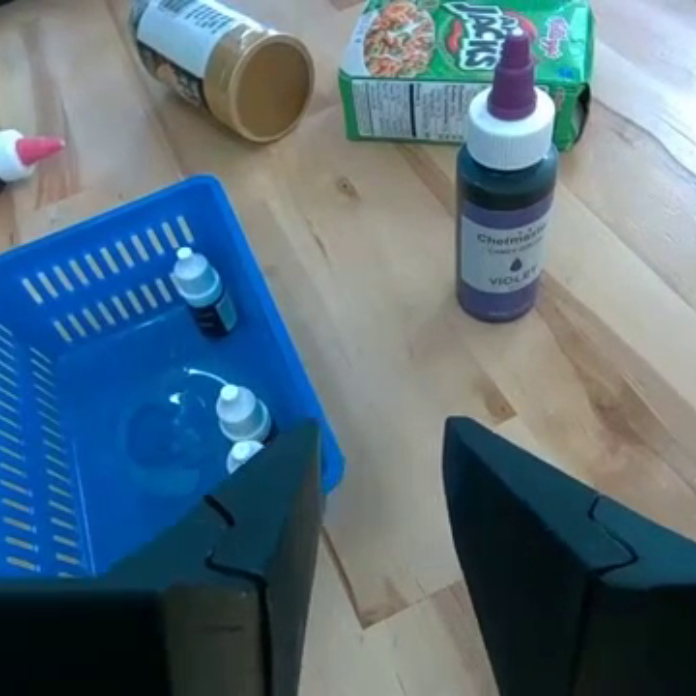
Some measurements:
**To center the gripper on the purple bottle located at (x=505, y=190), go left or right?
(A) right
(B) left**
A

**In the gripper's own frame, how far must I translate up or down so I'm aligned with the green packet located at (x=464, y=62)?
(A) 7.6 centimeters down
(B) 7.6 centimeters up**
B

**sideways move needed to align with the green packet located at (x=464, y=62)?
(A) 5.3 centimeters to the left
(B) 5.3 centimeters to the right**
B

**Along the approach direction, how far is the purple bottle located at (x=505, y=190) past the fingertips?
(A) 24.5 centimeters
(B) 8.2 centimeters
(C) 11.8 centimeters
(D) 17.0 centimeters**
C

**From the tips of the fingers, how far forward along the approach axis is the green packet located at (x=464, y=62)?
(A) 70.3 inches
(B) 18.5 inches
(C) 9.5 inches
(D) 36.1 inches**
C

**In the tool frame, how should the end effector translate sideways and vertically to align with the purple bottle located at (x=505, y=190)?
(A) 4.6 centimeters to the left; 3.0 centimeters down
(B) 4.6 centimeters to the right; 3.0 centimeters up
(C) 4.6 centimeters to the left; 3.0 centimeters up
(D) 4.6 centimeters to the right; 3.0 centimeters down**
B

